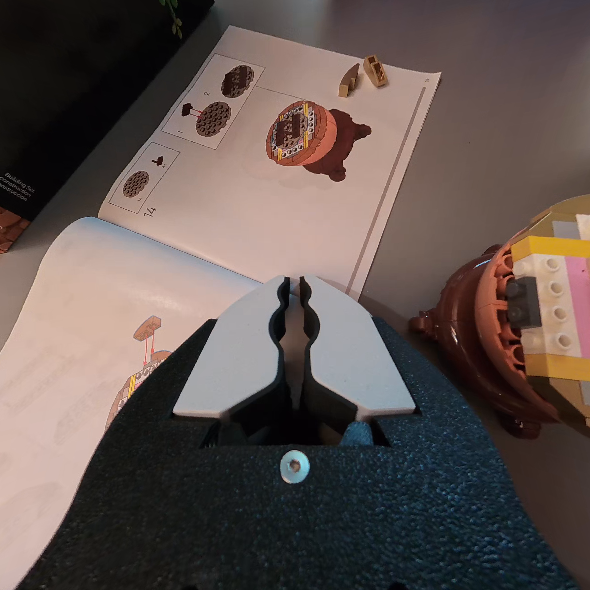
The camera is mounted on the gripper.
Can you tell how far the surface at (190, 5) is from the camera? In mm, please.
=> Close to 197 mm.
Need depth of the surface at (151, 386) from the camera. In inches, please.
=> That's 2.8 in.
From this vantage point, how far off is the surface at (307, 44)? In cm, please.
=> Depth: 19.9 cm.
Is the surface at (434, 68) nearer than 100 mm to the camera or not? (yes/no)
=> No
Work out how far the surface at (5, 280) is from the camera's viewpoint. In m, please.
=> Its depth is about 0.154 m.
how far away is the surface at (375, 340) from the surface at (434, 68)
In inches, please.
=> ~8.9 in
